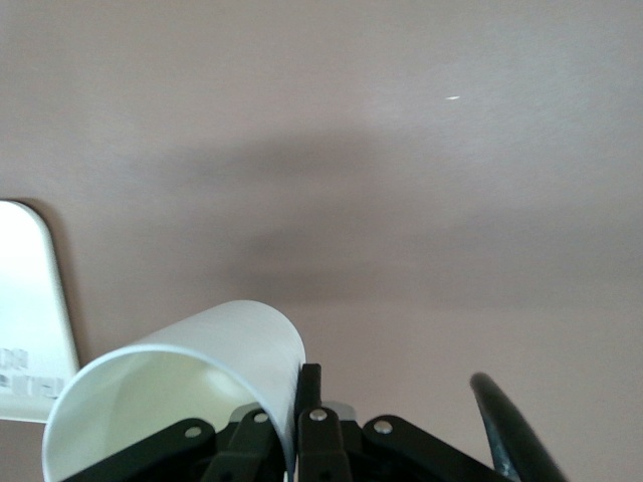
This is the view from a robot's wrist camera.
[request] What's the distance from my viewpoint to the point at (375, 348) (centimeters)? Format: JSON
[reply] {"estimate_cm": 31.1}
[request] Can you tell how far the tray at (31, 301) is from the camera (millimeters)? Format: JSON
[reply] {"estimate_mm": 357}
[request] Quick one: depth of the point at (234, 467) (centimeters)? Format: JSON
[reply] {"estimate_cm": 8.8}
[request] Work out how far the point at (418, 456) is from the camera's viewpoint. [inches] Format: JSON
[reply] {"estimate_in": 3.8}
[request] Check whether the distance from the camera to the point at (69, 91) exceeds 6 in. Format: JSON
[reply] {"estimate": true}
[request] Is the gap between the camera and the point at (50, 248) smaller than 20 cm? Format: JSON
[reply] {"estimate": false}
